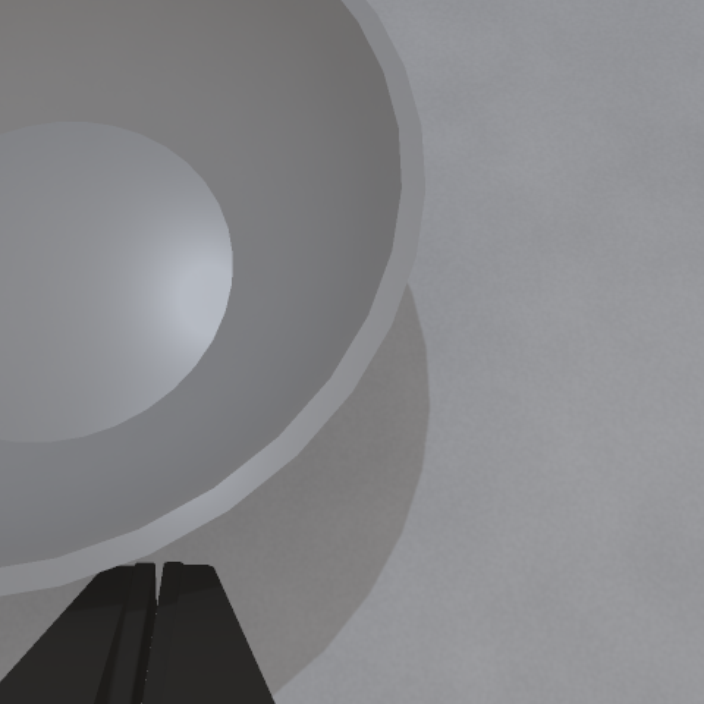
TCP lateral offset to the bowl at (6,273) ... Left by 28 millimetres
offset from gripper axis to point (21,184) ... Left by 27 millimetres / up by 42 millimetres
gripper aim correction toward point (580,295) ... Right by 65 millimetres / up by 26 millimetres
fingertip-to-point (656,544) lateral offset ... Right by 70 millimetres
